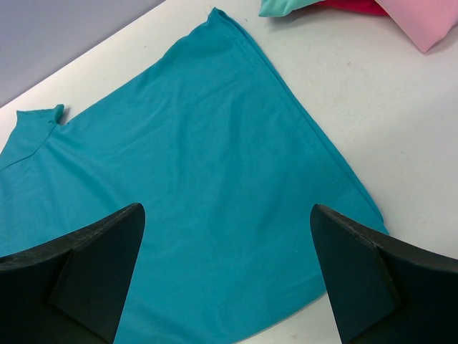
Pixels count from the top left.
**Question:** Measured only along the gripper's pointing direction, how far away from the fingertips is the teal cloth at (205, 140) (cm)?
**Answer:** approx. 20.2 cm

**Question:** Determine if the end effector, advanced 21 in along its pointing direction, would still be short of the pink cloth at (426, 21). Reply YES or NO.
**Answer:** NO

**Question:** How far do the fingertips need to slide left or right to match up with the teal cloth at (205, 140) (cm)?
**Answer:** 2.7 cm left

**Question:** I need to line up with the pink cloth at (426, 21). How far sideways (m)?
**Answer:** 0.219 m right

